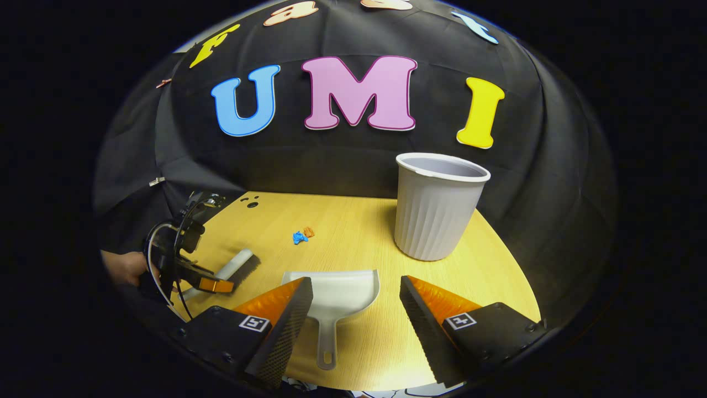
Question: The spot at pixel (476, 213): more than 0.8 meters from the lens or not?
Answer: no

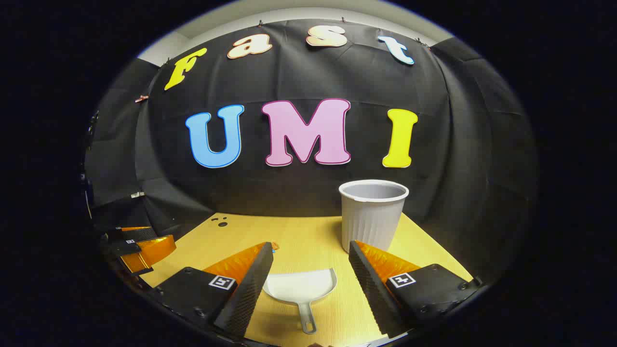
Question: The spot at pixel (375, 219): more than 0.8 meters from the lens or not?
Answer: no

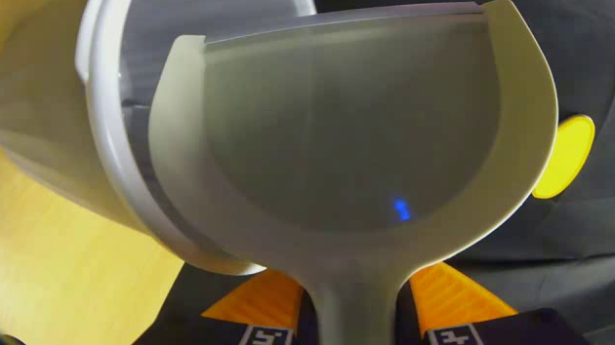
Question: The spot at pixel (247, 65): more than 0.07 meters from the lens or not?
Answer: yes

